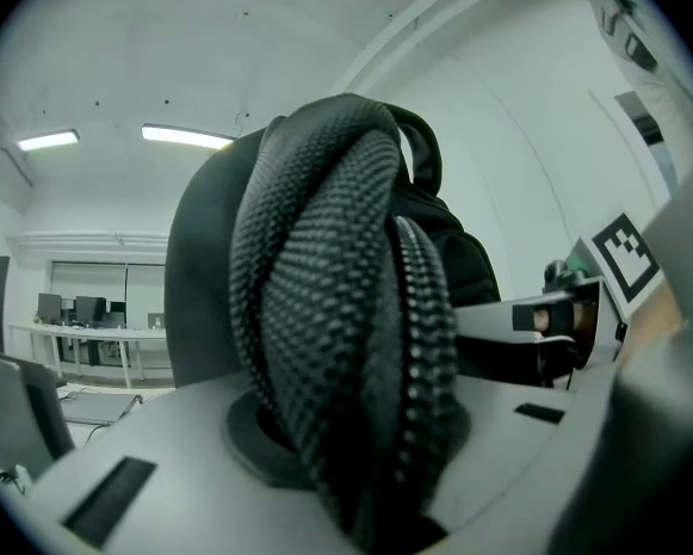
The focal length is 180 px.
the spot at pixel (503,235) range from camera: 73 cm.
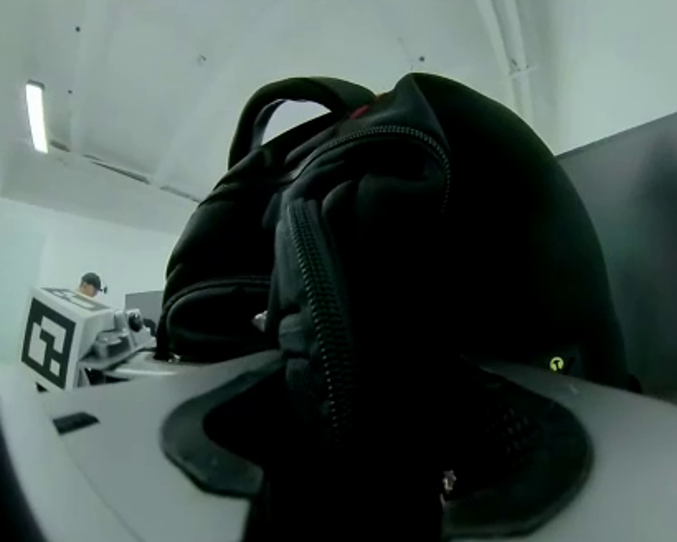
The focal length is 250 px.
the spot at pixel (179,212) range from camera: 399 cm.
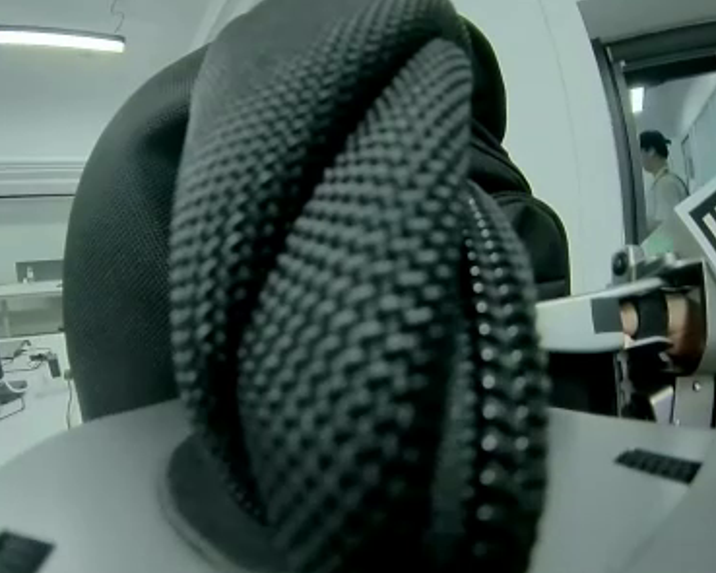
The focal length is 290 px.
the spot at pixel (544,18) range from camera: 53 cm.
